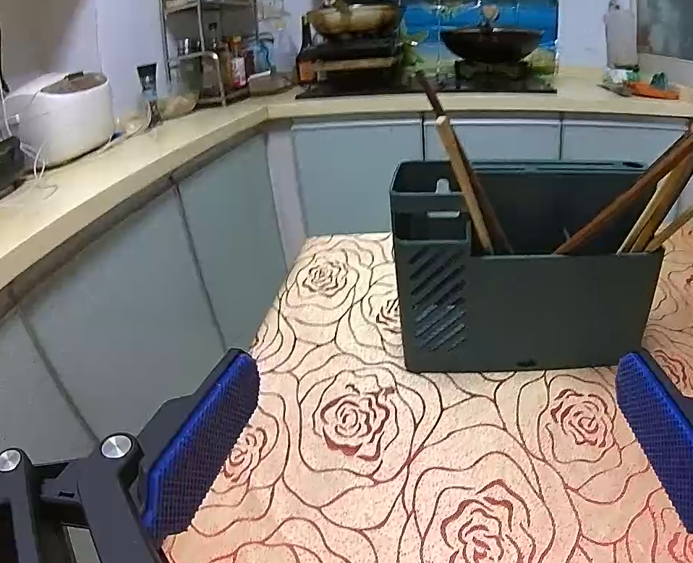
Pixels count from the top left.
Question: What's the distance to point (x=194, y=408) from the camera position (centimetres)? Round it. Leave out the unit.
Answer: 8

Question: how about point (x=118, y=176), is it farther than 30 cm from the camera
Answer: Yes.

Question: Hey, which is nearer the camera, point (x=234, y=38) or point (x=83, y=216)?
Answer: point (x=83, y=216)

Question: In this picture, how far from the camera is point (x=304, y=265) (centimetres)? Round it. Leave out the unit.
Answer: 57

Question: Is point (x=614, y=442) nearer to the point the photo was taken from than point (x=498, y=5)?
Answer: Yes.

